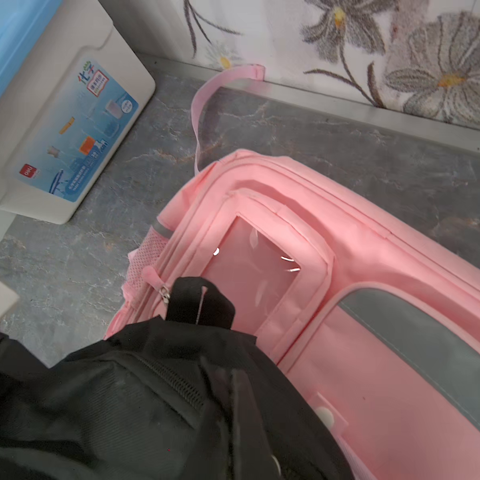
<question>Is the pink backpack seen at (447, 385) closer to the image's left edge than to its right edge?</question>
<answer>no</answer>
<question>Pushing the pink backpack seen at (447, 385) rightward: does that bring it nearer the image centre?</question>
<answer>no</answer>
